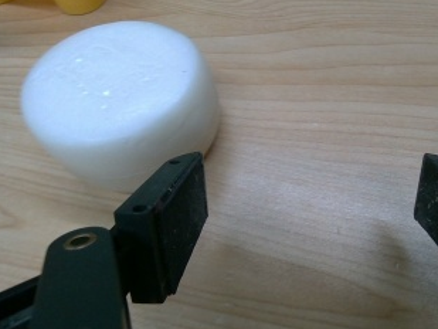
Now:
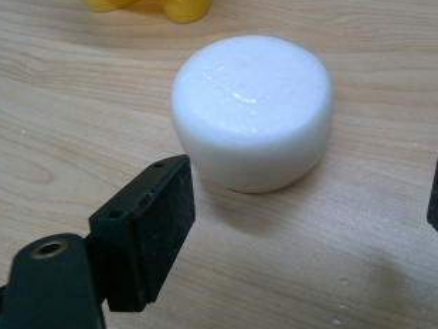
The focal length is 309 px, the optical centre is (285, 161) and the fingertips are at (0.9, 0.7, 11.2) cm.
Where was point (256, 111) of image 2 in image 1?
[109, 104]
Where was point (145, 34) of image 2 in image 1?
[34, 30]
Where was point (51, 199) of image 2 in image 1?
out of view
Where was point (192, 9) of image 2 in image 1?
out of view
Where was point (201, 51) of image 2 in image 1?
[63, 42]
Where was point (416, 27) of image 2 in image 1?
[325, 3]
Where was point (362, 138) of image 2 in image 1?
[260, 123]
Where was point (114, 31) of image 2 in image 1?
out of view
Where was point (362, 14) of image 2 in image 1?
out of view
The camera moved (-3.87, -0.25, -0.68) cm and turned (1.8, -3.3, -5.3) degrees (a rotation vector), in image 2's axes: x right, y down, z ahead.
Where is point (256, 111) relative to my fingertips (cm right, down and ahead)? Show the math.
Match in image 1: (109, 104)
Lens distortion: small
With the camera's turn undone = (109, 104) rotated by (-1.8, 3.3, 5.3) degrees = (138, 101)
Parallax in x = 138 - 256 = -118 px
Pixels from centre = 138 - 285 = -147 px
Depth = (focal length × move right - pixels from centre × move ahead) / parallax = (309 × (-3.87) - (-147) × (-0.68)) / (-118) = (-1195.83 - 99.96) / (-118) = -1295.79 / (-118) = 11.0 cm
Right of the camera = (x - centre x) × depth / focal length = (256 - 285) × 11.0 / 309 = -1.0 cm
Down from the camera = (y - centre y) × depth / focal length = (111 - 161) × 11.0 / 309 = -1.8 cm
Offset = (right, down, depth) - fingertips = (-1.0, -1.8, 11.0) - (0.9, 0.7, 11.2) = (-1.9, -2.5, -0.2) cm
Is that point where the fingertips would close? no
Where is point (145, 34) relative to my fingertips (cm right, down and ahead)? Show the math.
Match in image 1: (34, 30)
Lens distortion: small
With the camera's turn undone = (34, 30) rotated by (-1.8, 3.3, 5.3) degrees = (77, 26)
Parallax in x = 77 - 145 = -68 px
Pixels from centre = 77 - 285 = -208 px
Depth = (focal length × move right - pixels from centre × move ahead) / parallax = (309 × (-3.87) - (-208) × (-0.68)) / (-68) = (-1195.83 - 141.44) / (-68) = -1337.27 / (-68) = 19.7 cm
Right of the camera = (x - centre x) × depth / focal length = (145 - 285) × 19.7 / 309 = -8.9 cm
Down from the camera = (y - centre y) × depth / focal length = (34 - 161) × 19.7 / 309 = -8.1 cm
Offset = (right, down, depth) - fingertips = (-8.9, -8.1, 19.7) - (0.9, 0.7, 11.2) = (-9.8, -8.8, 8.5) cm
Is that point where the fingertips would close? no
